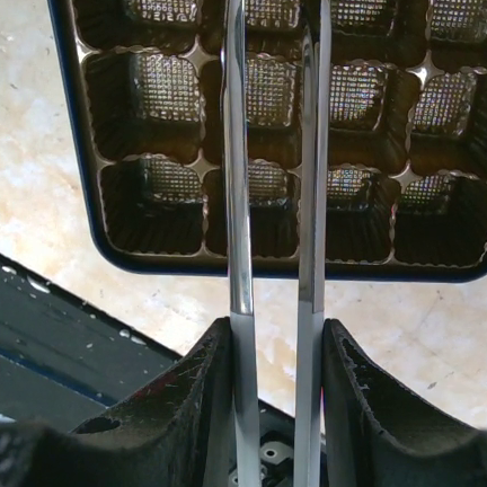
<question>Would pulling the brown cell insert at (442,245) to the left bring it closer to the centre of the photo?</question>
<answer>Yes.</answer>
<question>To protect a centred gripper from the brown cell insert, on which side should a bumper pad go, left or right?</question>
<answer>Right.</answer>
